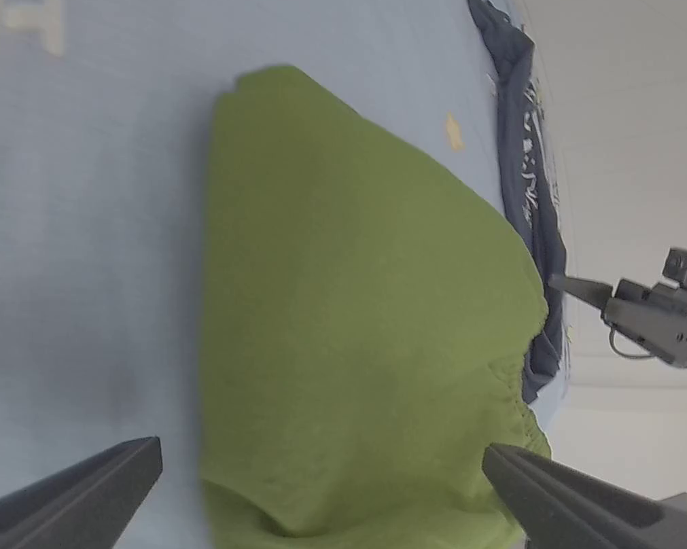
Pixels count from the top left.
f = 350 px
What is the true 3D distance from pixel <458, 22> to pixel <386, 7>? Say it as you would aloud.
twenty-one centimetres

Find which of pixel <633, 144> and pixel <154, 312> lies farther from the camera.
pixel <633, 144>

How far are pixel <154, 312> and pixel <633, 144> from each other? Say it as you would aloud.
one hundred three centimetres

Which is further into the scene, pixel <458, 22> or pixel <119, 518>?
pixel <458, 22>

